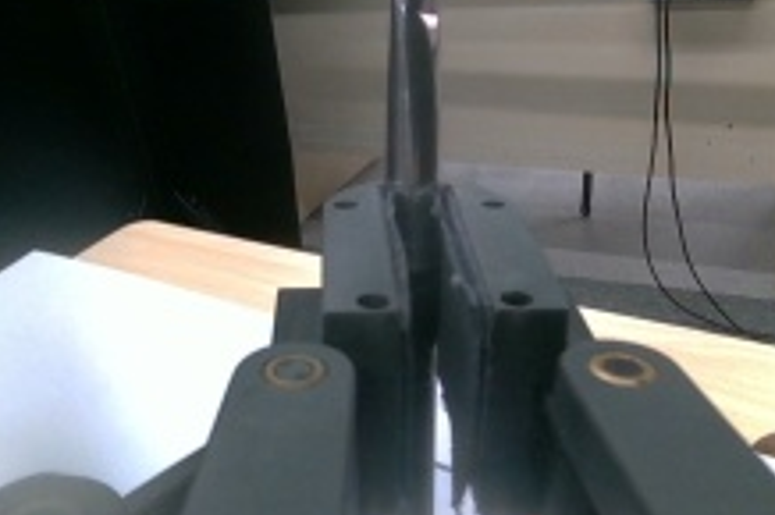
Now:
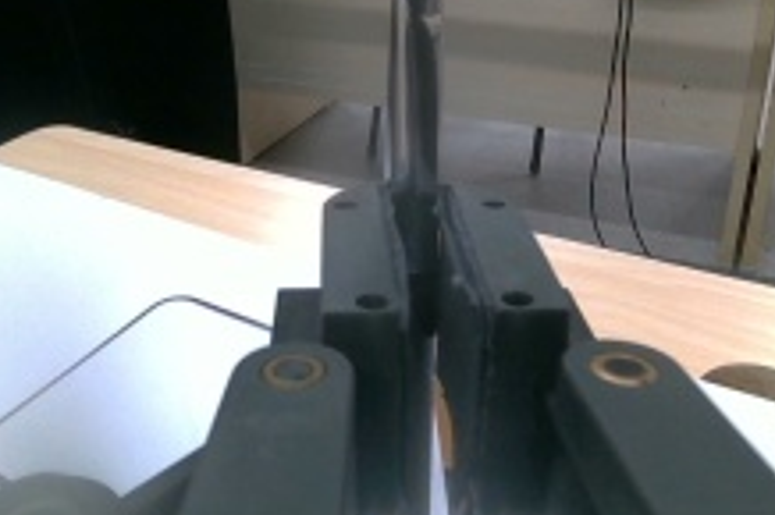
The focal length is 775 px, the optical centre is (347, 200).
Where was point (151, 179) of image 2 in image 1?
[235, 270]
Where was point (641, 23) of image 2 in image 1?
[681, 66]
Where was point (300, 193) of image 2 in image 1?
hidden
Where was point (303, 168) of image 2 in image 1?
hidden
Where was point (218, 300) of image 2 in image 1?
hidden
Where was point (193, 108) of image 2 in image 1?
[251, 176]
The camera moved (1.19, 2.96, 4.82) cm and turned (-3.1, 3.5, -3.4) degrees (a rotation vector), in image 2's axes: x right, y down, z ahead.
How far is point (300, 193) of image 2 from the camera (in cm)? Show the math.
In image 1: hidden, so can't triangulate
Depth: about 48.6 cm
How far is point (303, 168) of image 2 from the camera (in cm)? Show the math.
In image 1: hidden, so can't triangulate
Depth: about 198.4 cm
